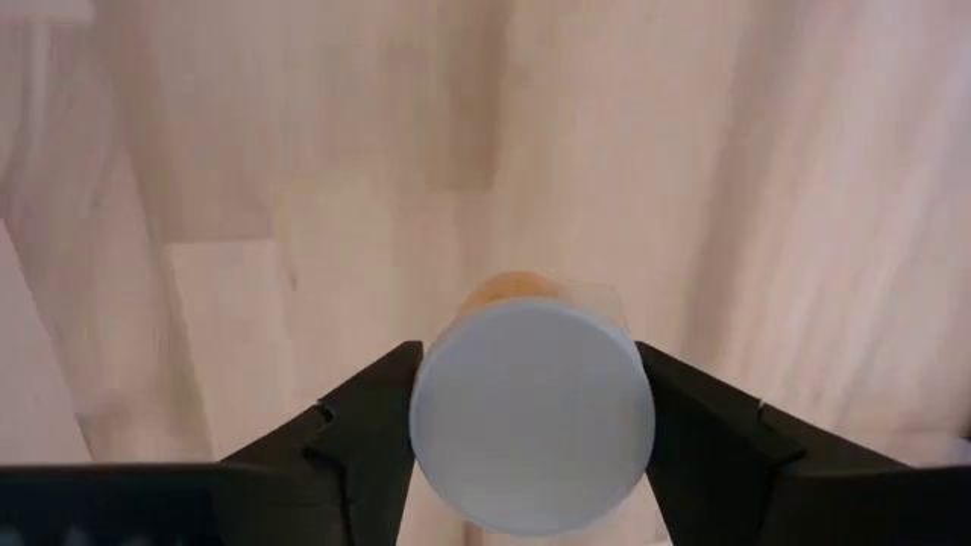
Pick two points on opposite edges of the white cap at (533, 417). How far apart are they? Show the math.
Actual span ≈ 4.2 cm
Edges: (410, 417), (653, 417)
Apparent span = 653 − 410 = 243 px
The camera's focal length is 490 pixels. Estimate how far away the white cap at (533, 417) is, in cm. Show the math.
Distance = focal length × actual span / apparent span = 490 × 4.2 / 243 = 8.5 cm
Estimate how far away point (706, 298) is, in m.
0.264
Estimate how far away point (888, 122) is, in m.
0.248
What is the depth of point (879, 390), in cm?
33.1
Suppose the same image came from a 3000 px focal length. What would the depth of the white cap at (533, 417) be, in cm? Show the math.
Distance = focal length × actual span / apparent span = 3000 × 4.2 / 243 = 51.9 cm
